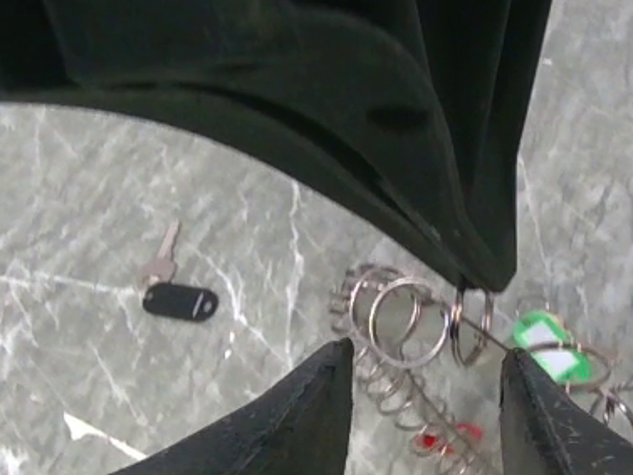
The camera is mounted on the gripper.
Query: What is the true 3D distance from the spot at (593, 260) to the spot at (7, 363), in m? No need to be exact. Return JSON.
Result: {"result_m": 0.35}
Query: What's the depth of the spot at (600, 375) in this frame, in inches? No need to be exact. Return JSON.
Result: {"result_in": 13}
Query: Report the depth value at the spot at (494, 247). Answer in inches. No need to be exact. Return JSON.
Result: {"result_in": 6}
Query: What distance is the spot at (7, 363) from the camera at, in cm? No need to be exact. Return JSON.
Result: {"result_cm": 48}
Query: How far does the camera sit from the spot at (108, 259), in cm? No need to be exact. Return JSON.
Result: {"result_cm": 50}
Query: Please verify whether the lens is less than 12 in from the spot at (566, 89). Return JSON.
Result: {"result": false}
